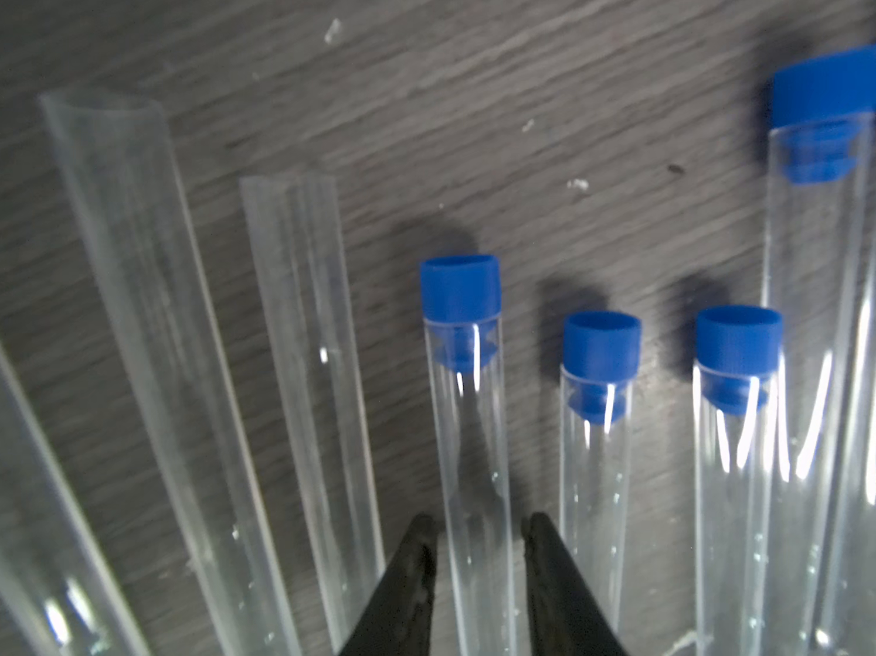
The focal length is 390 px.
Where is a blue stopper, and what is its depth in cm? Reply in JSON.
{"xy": [828, 88], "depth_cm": 7.2}
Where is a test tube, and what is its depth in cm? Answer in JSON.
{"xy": [66, 595], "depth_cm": 9.3}
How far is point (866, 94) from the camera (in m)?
0.071
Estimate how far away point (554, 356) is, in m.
0.090
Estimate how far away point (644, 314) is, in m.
0.090
